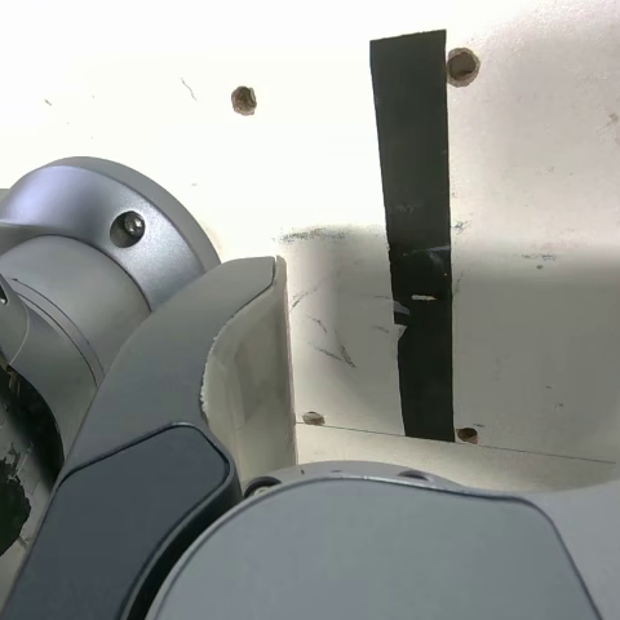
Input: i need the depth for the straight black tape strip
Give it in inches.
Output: 6.4 in.
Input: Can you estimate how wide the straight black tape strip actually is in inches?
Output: 0.8 in.
